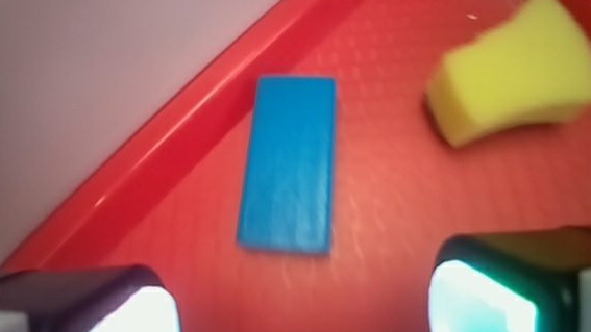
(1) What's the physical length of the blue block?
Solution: 6.6 cm
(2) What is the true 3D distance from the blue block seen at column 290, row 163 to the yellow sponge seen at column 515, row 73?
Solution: 8.3 cm
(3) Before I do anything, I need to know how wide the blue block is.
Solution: 3.1 cm
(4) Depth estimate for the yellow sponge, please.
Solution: 11.2 cm
